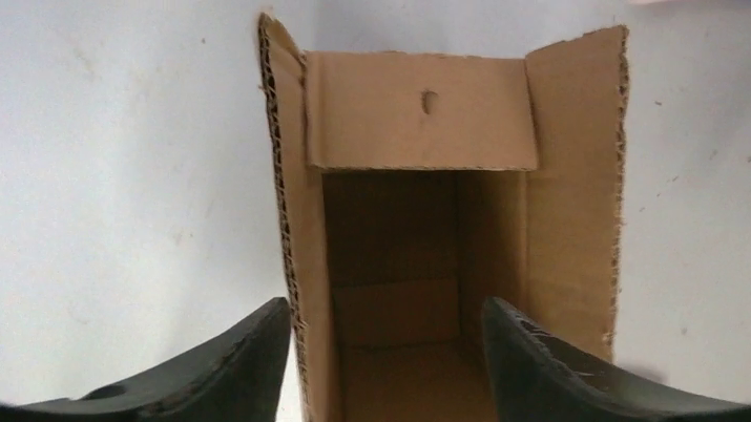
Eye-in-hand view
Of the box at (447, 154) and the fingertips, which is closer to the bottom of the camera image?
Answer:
The fingertips.
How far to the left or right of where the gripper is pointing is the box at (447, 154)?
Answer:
2.5 centimetres to the right.
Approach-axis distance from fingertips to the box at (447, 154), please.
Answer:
About 6.6 centimetres.
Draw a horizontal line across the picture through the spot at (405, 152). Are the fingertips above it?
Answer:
No.
